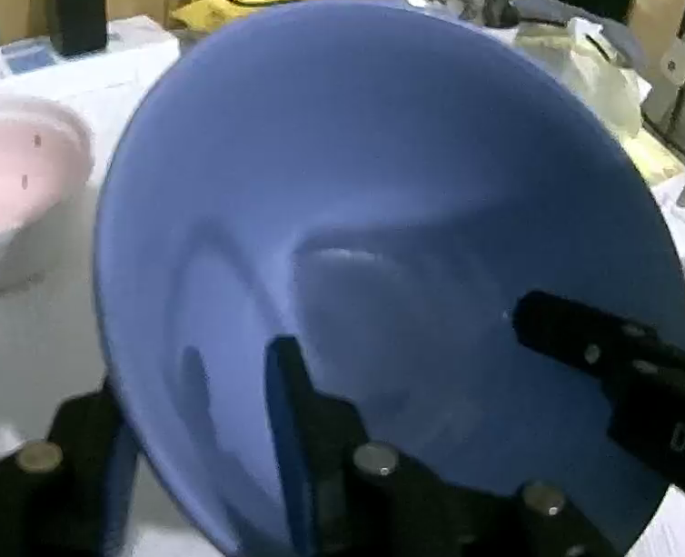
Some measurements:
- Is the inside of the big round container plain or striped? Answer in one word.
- Plain
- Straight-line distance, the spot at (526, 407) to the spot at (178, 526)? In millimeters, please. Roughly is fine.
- 125 millimeters
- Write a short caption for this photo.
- Robot gripper holding a blue bowl
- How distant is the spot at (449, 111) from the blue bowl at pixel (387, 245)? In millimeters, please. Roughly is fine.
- 53 millimeters
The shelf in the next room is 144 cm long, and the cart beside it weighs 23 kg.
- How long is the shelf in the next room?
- 144 cm
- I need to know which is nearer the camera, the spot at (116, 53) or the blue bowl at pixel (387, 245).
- the blue bowl at pixel (387, 245)
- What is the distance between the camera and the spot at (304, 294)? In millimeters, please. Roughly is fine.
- 191 millimeters
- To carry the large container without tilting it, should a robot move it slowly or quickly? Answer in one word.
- Slowly
